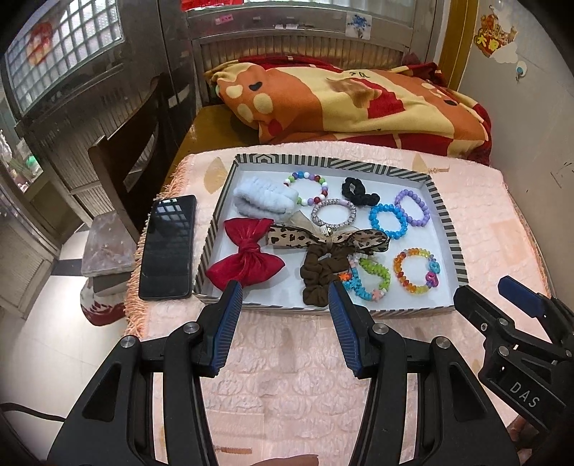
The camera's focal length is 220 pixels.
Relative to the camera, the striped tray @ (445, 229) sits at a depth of 0.264m.
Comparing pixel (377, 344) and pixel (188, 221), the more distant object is pixel (188, 221).
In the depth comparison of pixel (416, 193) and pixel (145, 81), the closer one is pixel (416, 193).
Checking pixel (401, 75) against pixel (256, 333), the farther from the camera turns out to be pixel (401, 75).
